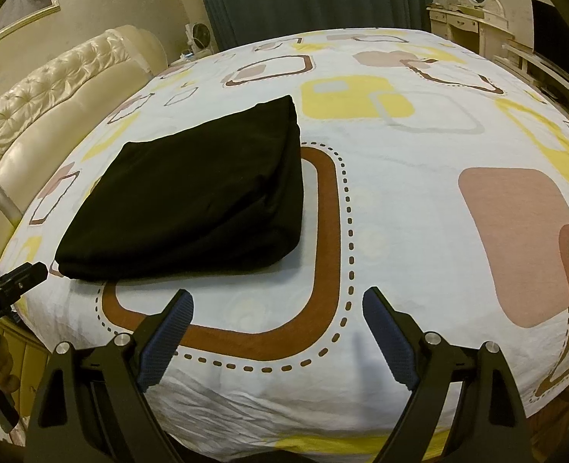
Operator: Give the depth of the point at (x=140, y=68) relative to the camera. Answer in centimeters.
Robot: Close to 108.4 cm.
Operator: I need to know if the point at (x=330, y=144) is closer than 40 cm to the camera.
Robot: yep
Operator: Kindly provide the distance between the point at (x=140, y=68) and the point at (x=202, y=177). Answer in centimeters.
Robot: Straight line: 162.7 cm.
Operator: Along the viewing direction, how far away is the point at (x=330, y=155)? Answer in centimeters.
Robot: Estimated at 25.2 cm.
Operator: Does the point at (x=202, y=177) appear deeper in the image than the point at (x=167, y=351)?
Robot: yep
